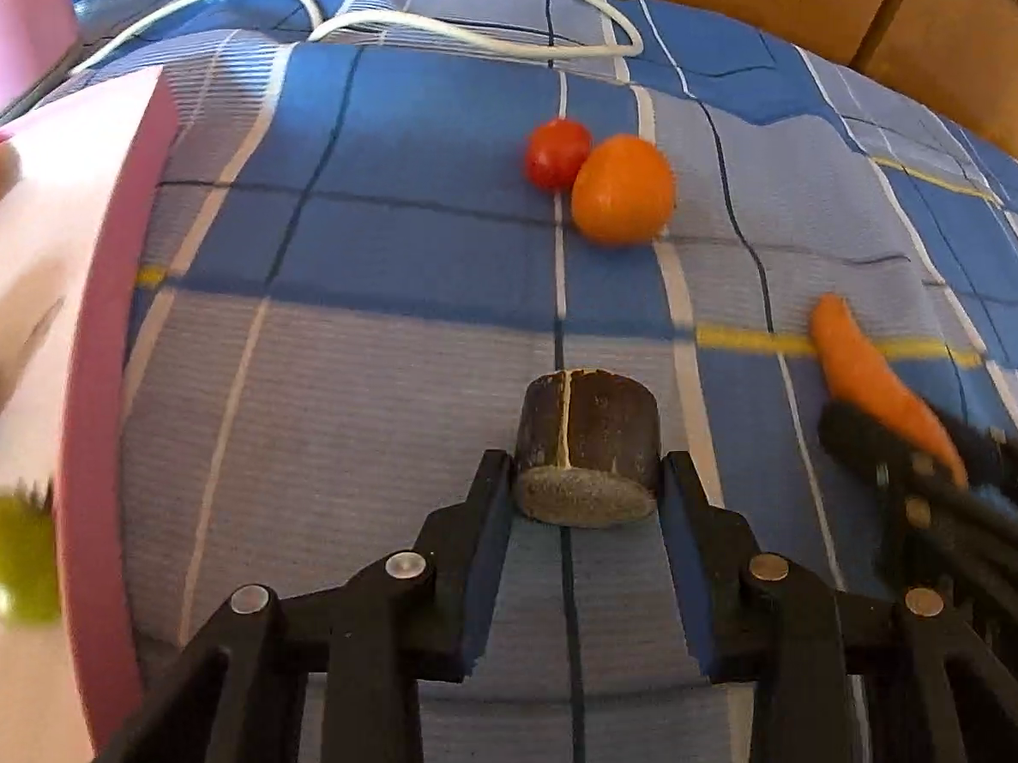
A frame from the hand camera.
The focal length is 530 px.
How wide does the tangerine at column 623, row 187 measure (centimeters)? Leave out the unit.
Answer:
3.4
